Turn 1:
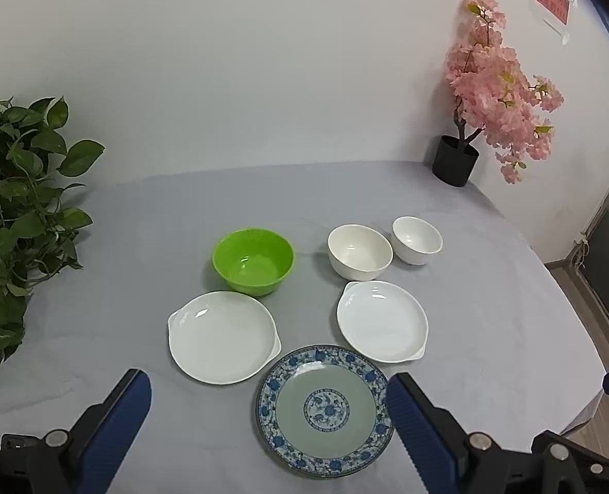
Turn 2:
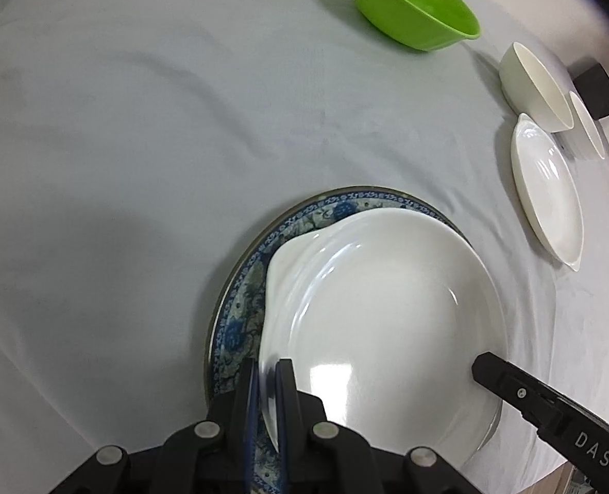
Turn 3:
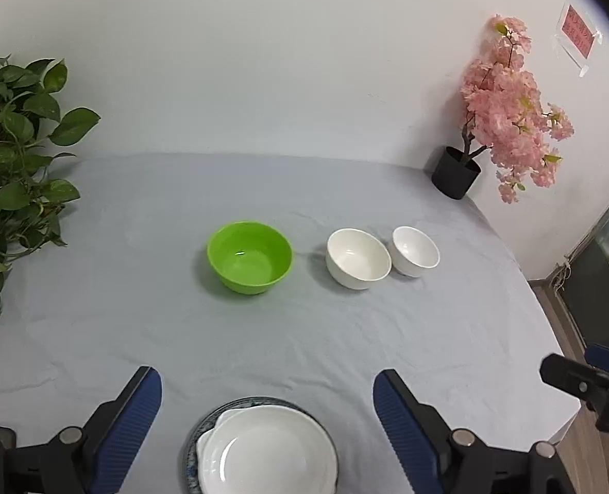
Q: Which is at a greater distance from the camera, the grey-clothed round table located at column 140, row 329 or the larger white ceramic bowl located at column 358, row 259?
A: The larger white ceramic bowl.
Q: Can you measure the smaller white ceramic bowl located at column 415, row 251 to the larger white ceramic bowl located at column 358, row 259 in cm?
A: 13.4 cm.
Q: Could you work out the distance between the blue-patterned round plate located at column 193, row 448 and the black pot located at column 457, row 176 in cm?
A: 82.1 cm.
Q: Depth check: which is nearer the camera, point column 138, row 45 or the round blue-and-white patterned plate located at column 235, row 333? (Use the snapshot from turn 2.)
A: The round blue-and-white patterned plate located at column 235, row 333.
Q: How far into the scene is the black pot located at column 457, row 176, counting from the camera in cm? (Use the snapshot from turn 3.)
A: 75.8 cm.
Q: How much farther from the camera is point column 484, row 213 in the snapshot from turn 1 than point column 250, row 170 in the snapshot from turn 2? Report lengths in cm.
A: 57.2 cm.
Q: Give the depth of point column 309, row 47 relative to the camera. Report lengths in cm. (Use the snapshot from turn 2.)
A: 17.9 cm.
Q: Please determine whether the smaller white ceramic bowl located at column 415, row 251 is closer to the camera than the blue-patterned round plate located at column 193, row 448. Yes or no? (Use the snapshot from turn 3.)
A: No.
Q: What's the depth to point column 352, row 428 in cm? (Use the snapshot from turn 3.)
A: 33.8 cm.
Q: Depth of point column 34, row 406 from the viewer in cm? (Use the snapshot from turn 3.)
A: 23.4 cm.
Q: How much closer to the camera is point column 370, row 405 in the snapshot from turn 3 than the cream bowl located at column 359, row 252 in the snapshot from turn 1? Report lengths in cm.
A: 18.7 cm.
